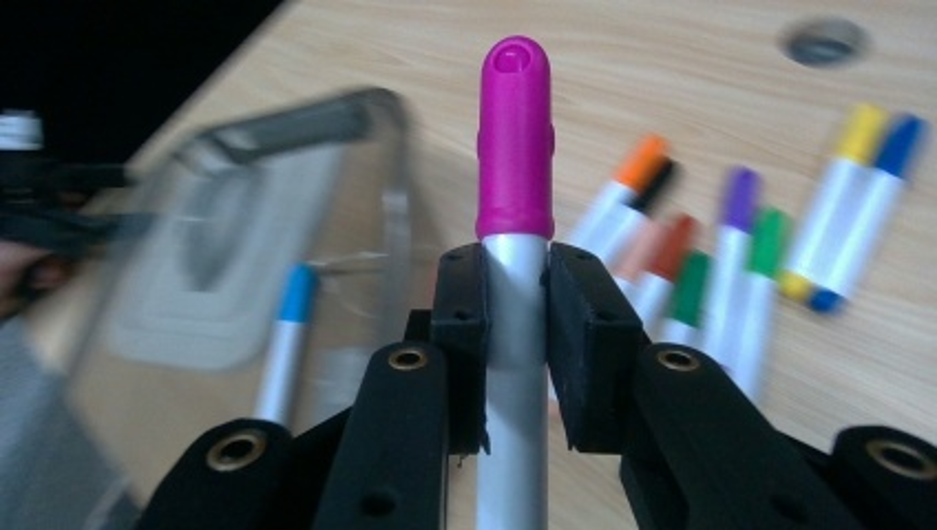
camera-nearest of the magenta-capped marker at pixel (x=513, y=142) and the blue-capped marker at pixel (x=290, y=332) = The magenta-capped marker.
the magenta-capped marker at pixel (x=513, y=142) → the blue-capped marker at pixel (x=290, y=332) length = 28.1 centimetres.
